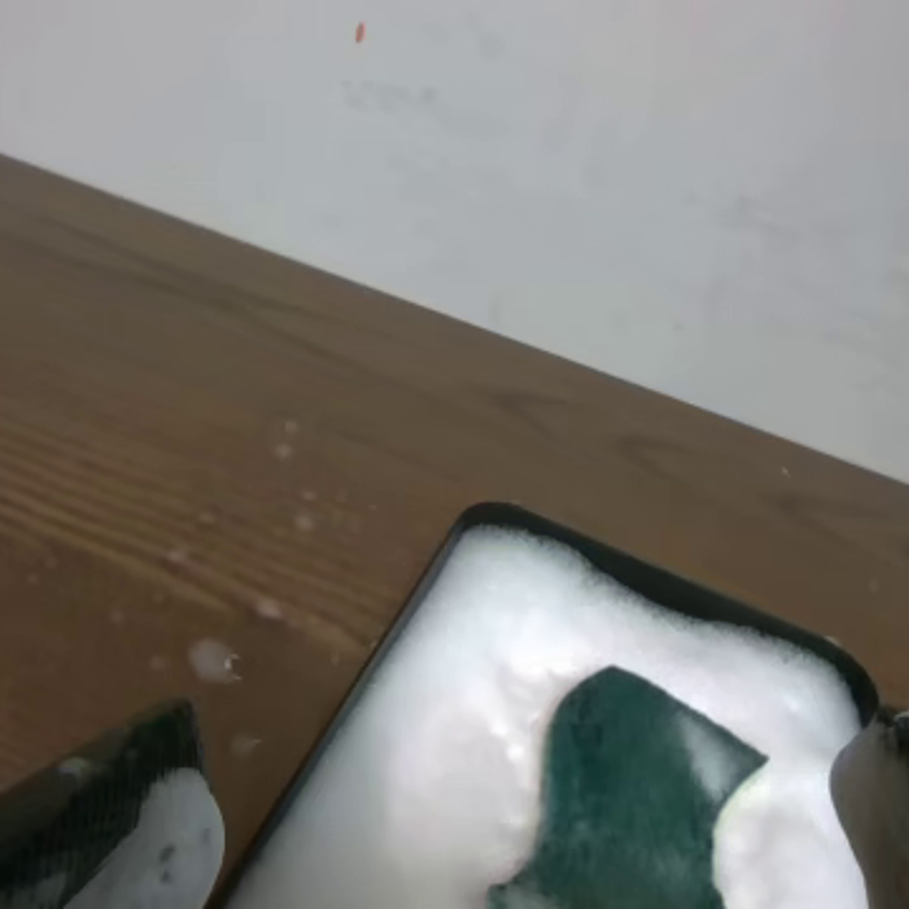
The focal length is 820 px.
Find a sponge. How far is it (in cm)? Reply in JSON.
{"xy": [635, 776], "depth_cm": 27.4}
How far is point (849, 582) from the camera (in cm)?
49.2
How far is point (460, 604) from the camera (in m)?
0.317
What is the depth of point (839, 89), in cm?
52.0
